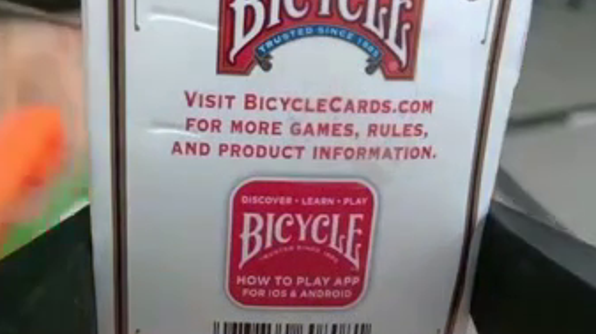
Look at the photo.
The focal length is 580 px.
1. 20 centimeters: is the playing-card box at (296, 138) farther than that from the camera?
No.
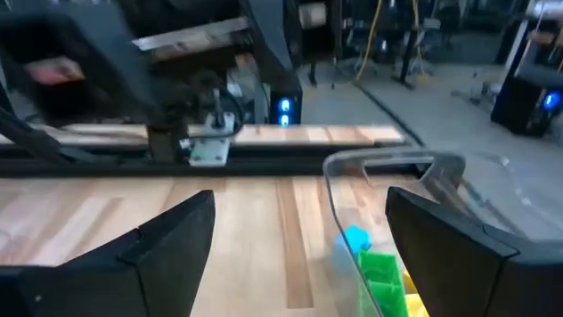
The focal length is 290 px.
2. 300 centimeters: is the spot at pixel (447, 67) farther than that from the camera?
Yes.
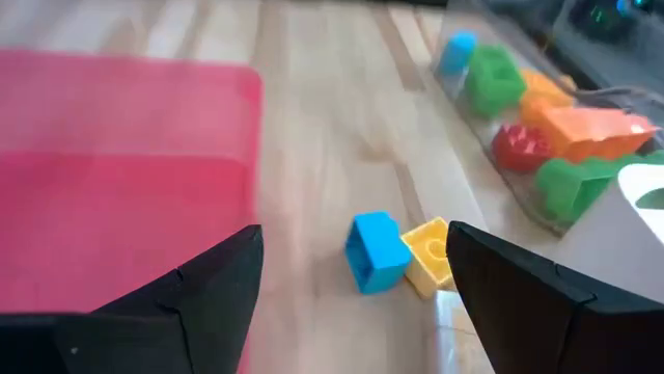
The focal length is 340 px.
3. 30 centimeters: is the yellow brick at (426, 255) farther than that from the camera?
No.
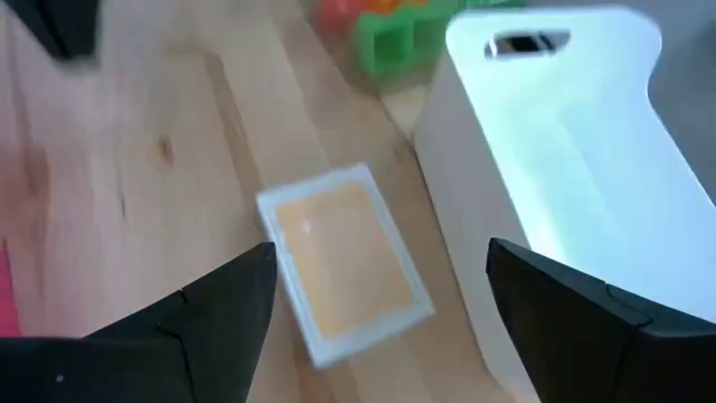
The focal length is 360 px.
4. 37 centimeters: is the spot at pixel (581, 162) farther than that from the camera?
No.
